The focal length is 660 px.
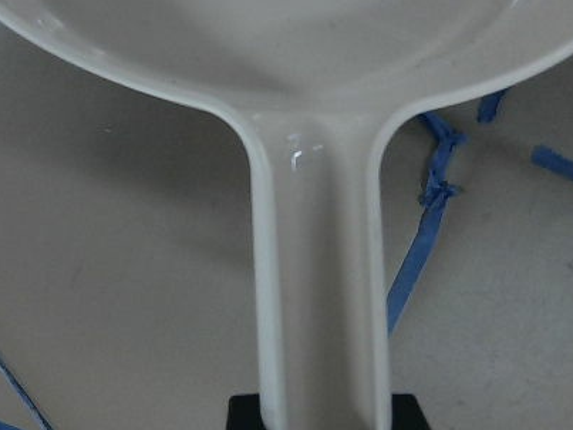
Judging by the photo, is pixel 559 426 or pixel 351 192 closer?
pixel 351 192

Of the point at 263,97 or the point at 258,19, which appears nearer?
the point at 263,97

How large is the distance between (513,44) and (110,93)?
197mm

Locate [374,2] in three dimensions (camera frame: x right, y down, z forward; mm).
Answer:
(29, -70, 217)

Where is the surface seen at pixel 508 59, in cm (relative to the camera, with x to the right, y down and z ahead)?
(5.8, -4.1, 17.3)

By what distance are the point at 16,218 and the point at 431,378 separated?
8.78 inches

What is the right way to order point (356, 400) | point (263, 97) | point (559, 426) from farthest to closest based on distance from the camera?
point (559, 426) → point (263, 97) → point (356, 400)

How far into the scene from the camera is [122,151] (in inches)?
12.51

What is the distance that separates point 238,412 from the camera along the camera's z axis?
14.8 centimetres

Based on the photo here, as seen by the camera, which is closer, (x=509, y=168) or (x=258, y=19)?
(x=258, y=19)

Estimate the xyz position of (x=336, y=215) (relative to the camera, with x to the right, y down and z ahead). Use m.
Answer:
(0.011, 0.000, 0.149)

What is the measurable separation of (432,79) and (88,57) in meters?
0.092

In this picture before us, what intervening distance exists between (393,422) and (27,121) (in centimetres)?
24.1

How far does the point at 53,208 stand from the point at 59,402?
0.100 meters

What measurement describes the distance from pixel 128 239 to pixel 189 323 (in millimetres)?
52

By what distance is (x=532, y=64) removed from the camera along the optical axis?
6.34 inches

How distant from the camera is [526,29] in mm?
189

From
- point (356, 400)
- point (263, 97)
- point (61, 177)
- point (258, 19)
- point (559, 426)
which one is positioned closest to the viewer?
point (356, 400)

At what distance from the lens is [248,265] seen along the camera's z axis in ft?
1.076

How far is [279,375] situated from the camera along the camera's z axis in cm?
14.0

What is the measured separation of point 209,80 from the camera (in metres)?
0.199

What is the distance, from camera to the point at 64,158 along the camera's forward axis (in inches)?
12.49

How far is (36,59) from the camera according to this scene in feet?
1.017
